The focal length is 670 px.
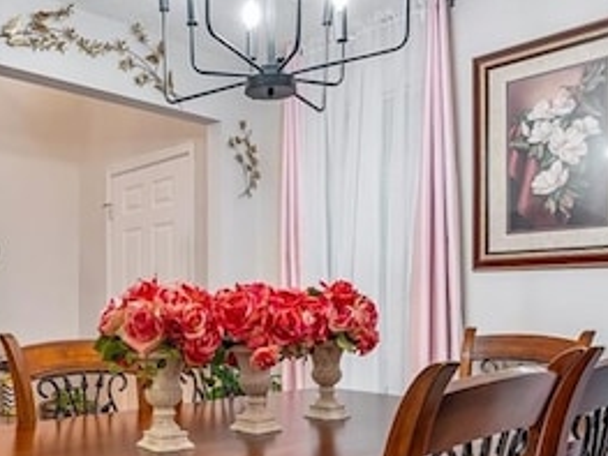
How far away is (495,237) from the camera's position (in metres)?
3.11

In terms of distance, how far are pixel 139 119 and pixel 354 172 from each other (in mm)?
1813

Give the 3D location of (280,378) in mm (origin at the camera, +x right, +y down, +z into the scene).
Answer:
(-142, 844, 3699)

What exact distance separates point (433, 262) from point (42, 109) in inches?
136

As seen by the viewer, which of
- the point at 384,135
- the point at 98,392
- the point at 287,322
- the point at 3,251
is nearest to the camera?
the point at 287,322

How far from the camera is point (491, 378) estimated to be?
963mm

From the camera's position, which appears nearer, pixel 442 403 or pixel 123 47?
pixel 442 403

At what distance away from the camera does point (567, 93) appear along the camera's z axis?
2.99m

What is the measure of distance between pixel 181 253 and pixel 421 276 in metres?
1.68

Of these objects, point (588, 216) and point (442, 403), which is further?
point (588, 216)

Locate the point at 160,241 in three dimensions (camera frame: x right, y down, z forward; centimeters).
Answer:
(-98, 10, 445)

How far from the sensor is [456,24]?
11.0ft

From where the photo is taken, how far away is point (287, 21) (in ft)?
11.9

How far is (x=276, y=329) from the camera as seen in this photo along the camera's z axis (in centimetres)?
160

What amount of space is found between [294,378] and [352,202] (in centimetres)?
98

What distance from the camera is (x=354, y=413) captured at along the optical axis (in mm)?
2018

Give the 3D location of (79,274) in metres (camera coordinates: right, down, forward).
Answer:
(-1.88, 0.38, 5.33)

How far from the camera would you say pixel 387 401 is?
230cm

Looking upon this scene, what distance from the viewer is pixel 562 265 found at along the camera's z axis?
293cm

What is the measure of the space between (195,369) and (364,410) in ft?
2.56

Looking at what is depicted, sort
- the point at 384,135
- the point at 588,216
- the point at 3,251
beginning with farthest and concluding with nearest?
the point at 3,251, the point at 384,135, the point at 588,216

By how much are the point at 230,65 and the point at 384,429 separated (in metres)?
2.69
